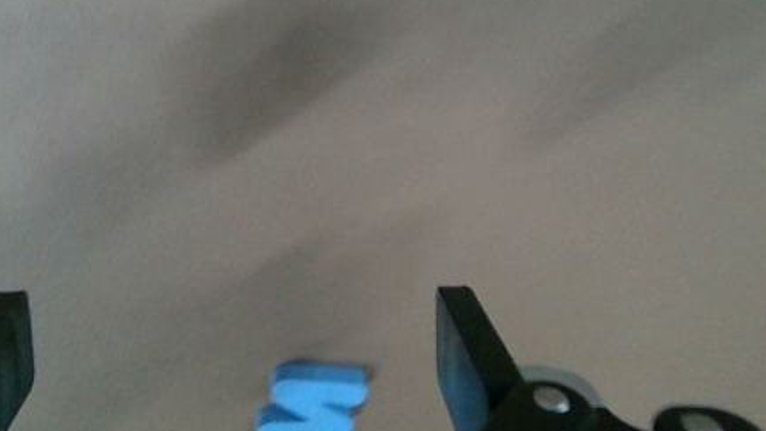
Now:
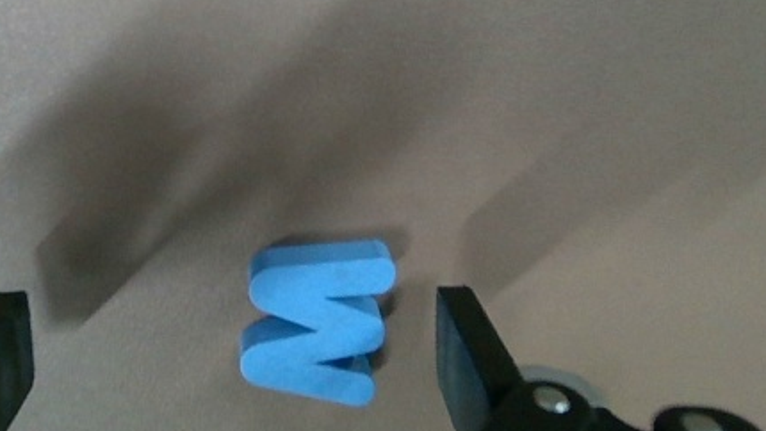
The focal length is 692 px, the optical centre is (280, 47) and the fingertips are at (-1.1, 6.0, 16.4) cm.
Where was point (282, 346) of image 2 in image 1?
[285, 427]
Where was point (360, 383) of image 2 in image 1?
out of view
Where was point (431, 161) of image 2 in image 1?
[402, 325]
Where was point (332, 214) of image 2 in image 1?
[330, 349]
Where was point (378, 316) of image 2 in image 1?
[350, 417]
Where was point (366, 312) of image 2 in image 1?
[342, 414]
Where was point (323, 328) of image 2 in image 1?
[313, 420]
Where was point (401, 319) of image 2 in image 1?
[365, 417]
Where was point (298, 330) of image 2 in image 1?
[297, 419]
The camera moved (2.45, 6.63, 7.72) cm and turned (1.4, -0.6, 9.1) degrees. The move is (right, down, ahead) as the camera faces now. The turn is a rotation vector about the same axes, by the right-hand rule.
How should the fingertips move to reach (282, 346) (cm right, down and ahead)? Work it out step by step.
Same point in image 1: (285, 427)
Lens distortion: small
Without the rotation = (285, 427) rotated by (-1.4, 0.6, -9.1) degrees = (355, 443)
Shift in y = 443 − 346 = 97 px
Pixels from centre = 443 − 47 = 396 px
Depth = (focal length × move down − pixels from centre × move ahead) ÷ shift = (692 × 6.63 − 396 × 7.72) ÷ 97 = (4587.96 − 3057.12) ÷ 97 = 1530.84 ÷ 97 = 15.8 cm
Right of the camera = (x − centre x) × depth ÷ focal length = (282 − 280) × 15.8 ÷ 692 = 0.0 cm
Down from the camera = (y − centre y) × depth ÷ focal length = (346 − 47) × 15.8 ÷ 692 = 6.8 cm
Offset = (right, down, depth) − fingertips = (0.0, 6.8, 15.8) − (-1.1, 6.0, 16.4) = (1.1, 0.8, -0.6) cm
Between the fingers? yes
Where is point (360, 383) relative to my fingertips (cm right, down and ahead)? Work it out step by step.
Same point in image 1: out of view, so can't triangulate
Depth ≈ 15.4 cm
Right of the camera = (x − centre x) × depth ÷ focal length = (360 − 280) × 15.4 ÷ 692 = 1.8 cm
Down from the camera = (y − centre y) × depth ÷ focal length = (383 − 47) × 15.4 ÷ 692 = 7.5 cm
Offset = (right, down, depth) − fingertips = (1.8, 7.5, 15.4) − (-1.1, 6.0, 16.4) = (2.9, 1.5, -1.0) cm
Between the fingers? maybe
